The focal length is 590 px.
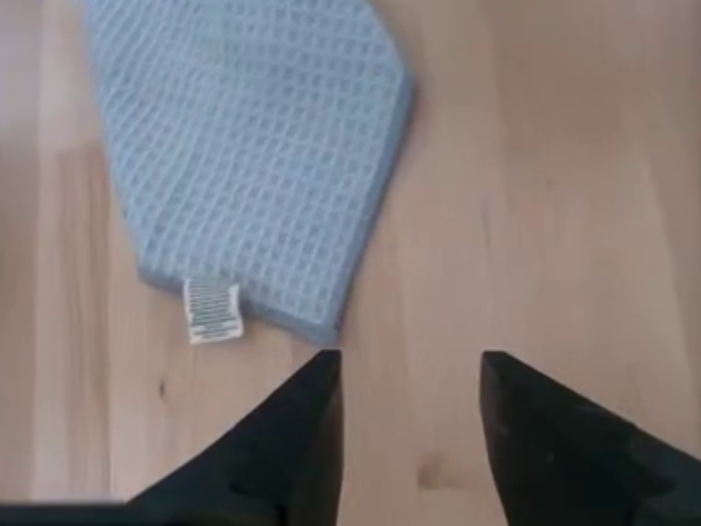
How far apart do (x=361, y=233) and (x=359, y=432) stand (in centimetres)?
7.5

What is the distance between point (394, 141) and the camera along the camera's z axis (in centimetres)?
23.3

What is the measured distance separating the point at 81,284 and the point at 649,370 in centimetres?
24.4

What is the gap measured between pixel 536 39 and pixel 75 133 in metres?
0.22

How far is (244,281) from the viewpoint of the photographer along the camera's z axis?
0.24m

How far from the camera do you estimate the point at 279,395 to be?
8.5cm

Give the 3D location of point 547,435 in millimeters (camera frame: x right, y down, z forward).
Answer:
(26, 23, 77)

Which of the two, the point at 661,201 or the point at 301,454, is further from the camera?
the point at 661,201

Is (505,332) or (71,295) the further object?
(71,295)

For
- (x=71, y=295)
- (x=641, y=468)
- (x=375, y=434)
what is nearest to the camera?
(x=641, y=468)

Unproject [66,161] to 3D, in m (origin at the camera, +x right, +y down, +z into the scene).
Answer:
(-0.142, -0.051, 0.299)

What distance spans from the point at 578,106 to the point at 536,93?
0.052 ft

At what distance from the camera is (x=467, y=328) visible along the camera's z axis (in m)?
0.21

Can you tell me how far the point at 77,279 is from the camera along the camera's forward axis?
0.929ft

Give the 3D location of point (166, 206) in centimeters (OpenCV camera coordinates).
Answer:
(-7.9, -2.4, 25.7)

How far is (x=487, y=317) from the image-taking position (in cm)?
21.0

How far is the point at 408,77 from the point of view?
23.4 centimetres

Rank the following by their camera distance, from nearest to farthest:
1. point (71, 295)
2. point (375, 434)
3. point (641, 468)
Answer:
1. point (641, 468)
2. point (375, 434)
3. point (71, 295)

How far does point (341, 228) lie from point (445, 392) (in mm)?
75

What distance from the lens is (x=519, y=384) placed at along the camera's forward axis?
0.294 ft

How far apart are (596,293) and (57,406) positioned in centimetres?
23.9

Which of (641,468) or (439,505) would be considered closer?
(641,468)

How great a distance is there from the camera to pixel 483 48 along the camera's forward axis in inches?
9.11
